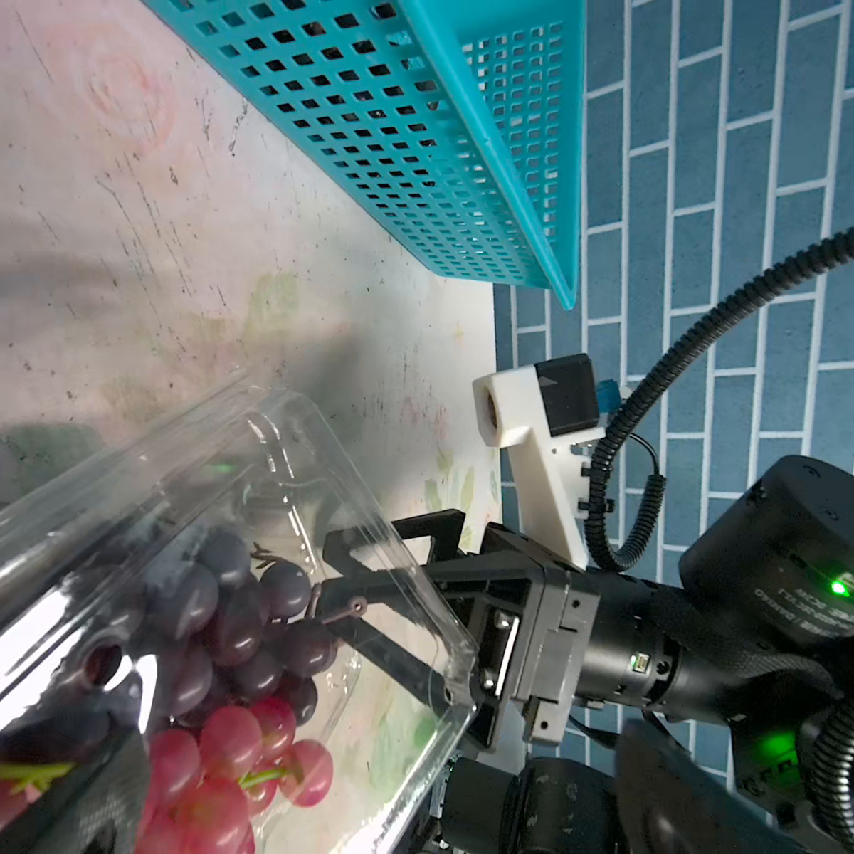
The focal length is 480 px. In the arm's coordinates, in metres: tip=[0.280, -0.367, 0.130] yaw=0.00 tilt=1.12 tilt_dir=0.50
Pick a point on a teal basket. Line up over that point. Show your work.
Teal basket: pixel (426, 96)
Where the gripper would land: (134, 647)
Gap right in the picture ≈ 0.081 m
Gap up in the picture ≈ 0.171 m
Picture right, in the arm's axes = (cos(yaw), sin(yaw)) = (cos(0.00), sin(0.00)) = (1.000, 0.000)
Picture up, in the arm's axes = (-sin(yaw), cos(yaw)) = (0.000, 1.000)
Move = gap right × picture right + gap up × picture up = 0.081 × (1.000, 0.000) + 0.171 × (0.000, 1.000) = (0.081, 0.171) m
Goal = tip + move = (0.280, -0.367) + (0.081, 0.171) = (0.361, -0.196) m
Distance to move = √(0.081² + 0.171²) = 0.189 m
Lined up before the move (within 0.02 m)? 0.189 ≥ 0.02, so no
